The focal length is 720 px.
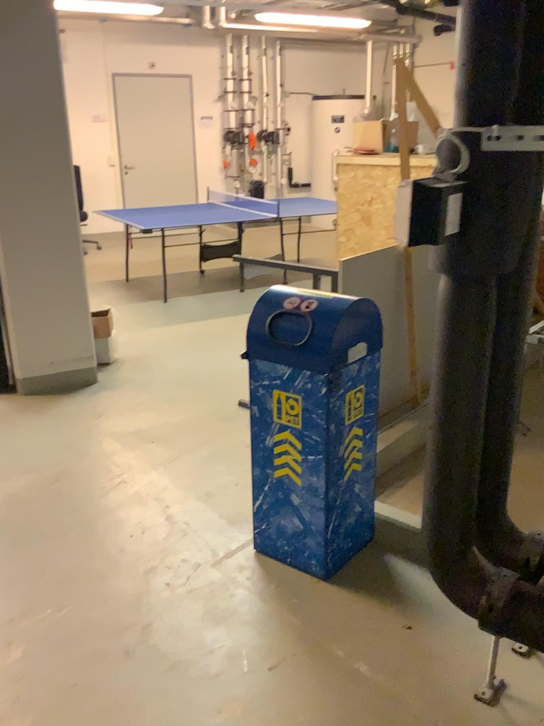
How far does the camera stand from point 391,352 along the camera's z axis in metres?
4.21

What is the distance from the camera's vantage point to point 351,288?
12.7ft

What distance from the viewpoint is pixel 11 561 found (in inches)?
113

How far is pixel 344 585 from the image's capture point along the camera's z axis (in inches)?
107

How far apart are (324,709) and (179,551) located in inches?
39.5

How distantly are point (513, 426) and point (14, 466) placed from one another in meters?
2.54

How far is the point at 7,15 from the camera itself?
159 inches

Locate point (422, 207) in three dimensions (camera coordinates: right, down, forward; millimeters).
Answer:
(350, -362, 1673)

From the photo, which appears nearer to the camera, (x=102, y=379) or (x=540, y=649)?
(x=540, y=649)

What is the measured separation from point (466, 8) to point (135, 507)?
2.43m

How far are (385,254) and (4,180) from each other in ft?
7.55

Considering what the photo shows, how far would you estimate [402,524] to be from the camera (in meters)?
3.04

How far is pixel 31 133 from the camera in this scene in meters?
4.27

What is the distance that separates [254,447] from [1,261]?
251 centimetres

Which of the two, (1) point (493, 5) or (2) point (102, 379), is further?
(2) point (102, 379)

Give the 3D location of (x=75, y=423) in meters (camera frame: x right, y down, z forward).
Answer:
(-1.14, 0.35, 4.18)

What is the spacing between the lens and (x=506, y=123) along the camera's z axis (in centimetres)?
184

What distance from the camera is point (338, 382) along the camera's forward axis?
2539 millimetres

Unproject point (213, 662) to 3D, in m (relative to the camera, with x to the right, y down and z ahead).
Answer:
(-0.19, 0.98, 2.33)

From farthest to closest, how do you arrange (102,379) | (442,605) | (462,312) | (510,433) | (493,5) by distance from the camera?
(102,379) → (442,605) → (510,433) → (462,312) → (493,5)

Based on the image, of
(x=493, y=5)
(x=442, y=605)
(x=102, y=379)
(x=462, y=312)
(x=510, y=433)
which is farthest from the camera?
(x=102, y=379)

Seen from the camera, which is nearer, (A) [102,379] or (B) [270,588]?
(B) [270,588]

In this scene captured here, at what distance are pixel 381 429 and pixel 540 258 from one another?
1340mm
